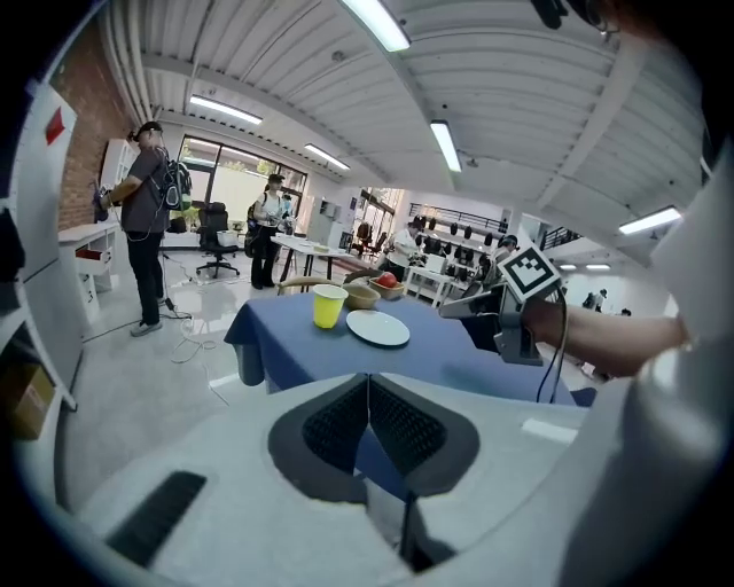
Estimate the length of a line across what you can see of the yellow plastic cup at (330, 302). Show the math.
Actual span ≈ 9.6 cm
Edge pixels: (330, 284), (330, 328)
Span in pixels = 328 - 284 = 44 px
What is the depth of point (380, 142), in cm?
273.6
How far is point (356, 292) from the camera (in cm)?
53.1
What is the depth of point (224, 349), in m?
1.06
